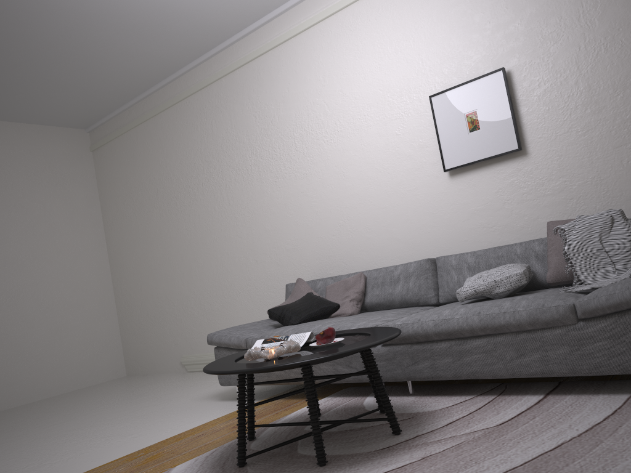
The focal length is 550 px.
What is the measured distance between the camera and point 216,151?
560 cm

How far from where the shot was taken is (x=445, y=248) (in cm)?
408

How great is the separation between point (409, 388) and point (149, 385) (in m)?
3.53

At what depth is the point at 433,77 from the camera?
160 inches

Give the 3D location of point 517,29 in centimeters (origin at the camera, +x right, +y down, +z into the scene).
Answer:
(121, -140, 366)

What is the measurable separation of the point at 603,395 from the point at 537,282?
3.18ft

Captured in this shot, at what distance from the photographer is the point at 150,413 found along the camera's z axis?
407cm

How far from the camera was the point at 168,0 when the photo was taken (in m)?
4.47

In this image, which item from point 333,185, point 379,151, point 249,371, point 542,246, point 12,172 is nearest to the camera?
point 249,371

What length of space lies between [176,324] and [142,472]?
147 inches

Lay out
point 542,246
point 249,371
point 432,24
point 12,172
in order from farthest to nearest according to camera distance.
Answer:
1. point 12,172
2. point 432,24
3. point 542,246
4. point 249,371

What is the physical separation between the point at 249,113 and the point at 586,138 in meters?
3.08

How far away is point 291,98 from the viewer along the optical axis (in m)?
4.93

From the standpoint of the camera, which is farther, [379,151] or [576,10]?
[379,151]

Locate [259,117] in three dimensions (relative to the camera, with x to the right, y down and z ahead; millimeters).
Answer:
(-746, -1141, 5199)

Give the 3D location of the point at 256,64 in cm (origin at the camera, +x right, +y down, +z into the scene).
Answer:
(-77, -164, 518)

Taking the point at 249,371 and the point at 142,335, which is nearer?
the point at 249,371

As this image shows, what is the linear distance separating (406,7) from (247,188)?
7.35 ft

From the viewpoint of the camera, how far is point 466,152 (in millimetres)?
3864

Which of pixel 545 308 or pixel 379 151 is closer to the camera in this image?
pixel 545 308

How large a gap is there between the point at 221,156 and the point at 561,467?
14.9ft

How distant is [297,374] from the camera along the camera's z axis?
3.50m

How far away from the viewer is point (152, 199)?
6335mm
